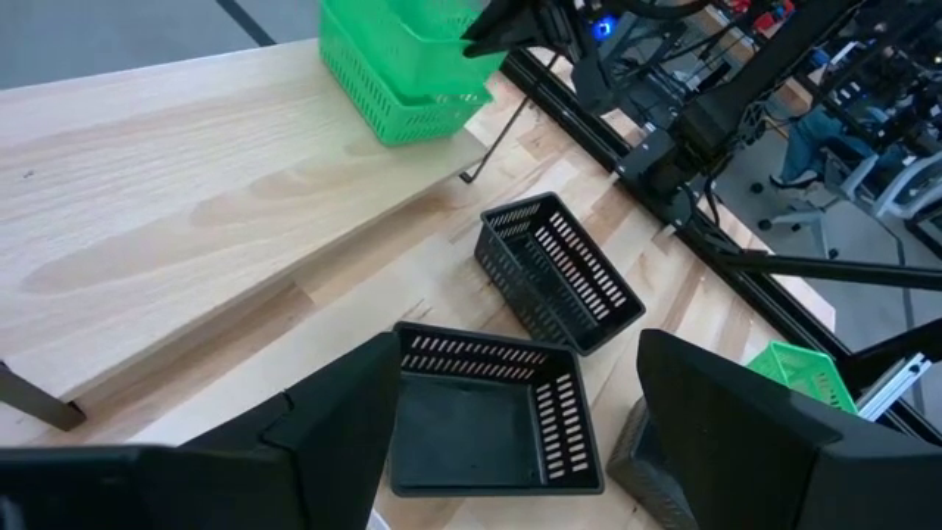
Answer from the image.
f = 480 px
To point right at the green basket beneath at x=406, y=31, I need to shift 6 cm left and 10 cm up.
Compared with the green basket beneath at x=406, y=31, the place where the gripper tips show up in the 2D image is lower.
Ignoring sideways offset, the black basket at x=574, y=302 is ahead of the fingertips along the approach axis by 36 cm.
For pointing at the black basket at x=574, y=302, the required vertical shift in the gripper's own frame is down.
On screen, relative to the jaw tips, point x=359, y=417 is lower.
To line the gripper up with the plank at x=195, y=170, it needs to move 21 cm left.
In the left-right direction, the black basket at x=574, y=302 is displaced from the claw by 9 cm right.
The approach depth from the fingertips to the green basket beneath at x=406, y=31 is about 30 cm.
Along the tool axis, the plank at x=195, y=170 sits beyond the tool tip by 24 cm.
